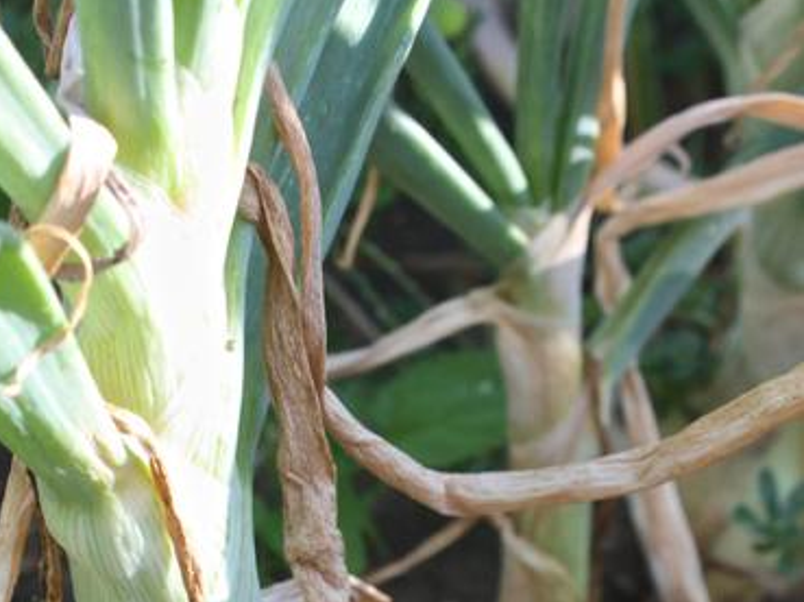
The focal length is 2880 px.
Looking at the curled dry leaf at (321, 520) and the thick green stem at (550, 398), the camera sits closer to the curled dry leaf.
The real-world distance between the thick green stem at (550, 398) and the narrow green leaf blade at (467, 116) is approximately seven centimetres.
